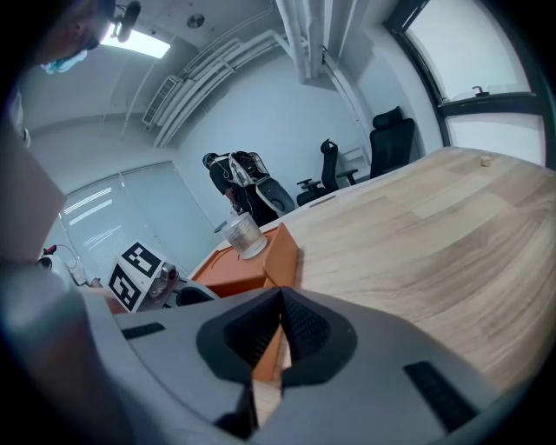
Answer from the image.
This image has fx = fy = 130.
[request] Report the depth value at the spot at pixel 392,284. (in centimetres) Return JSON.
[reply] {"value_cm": 13}
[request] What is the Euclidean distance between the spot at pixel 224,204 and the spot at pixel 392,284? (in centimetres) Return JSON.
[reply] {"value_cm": 258}
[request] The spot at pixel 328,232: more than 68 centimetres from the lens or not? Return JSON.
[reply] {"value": false}
